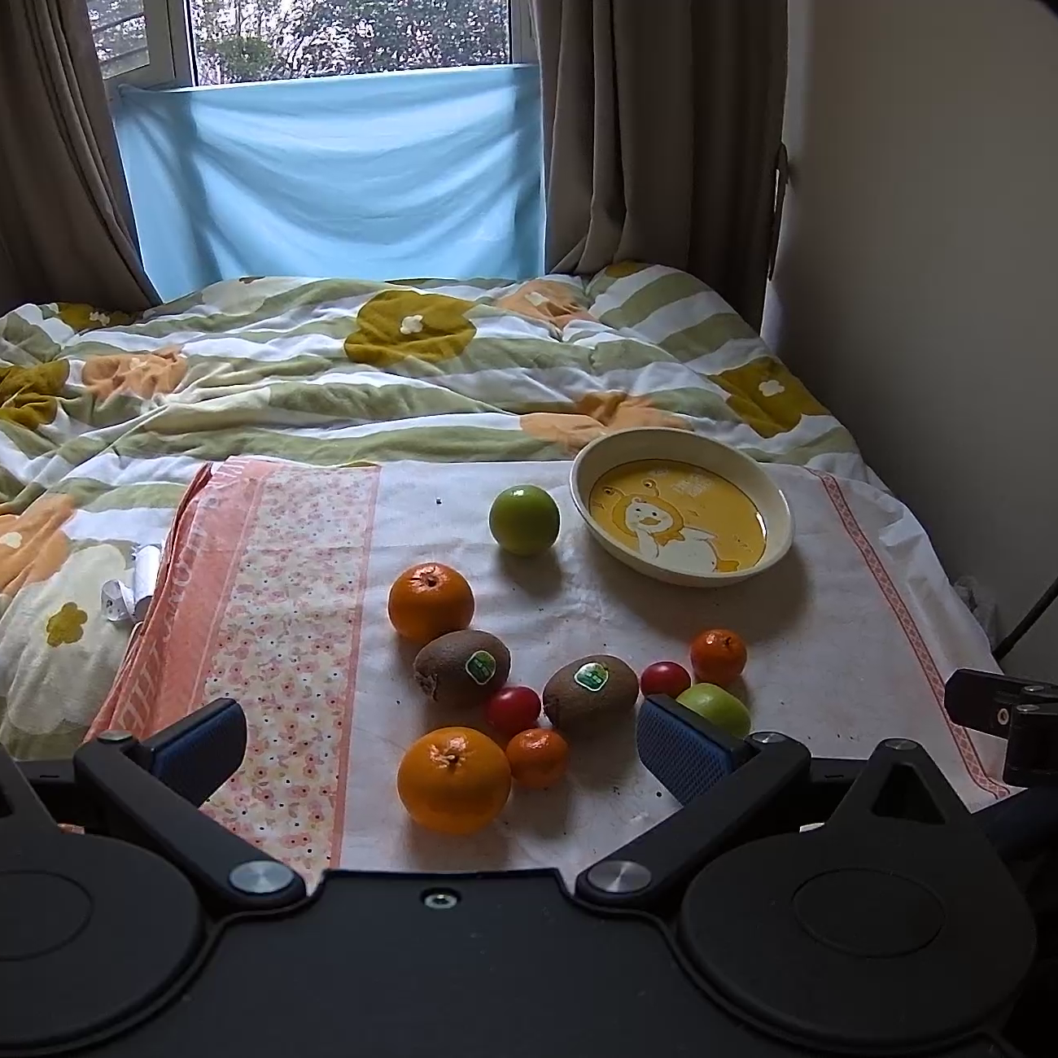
Taking image rows numbered from the top, is the row of the orange at (452, 780) minus the row of the green apple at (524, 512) positive or negative?
=> positive
If the true camera distance of the orange at (452, 780) were mistakenly recorded as the distance of the green apple, would the recorded value for the green apple be too low or too high?
=> too low
If a portrait-mode effect kept the foreground crisp and blurred the background, which of the orange at (452, 780) or the green apple would end up sharper?
=> the orange
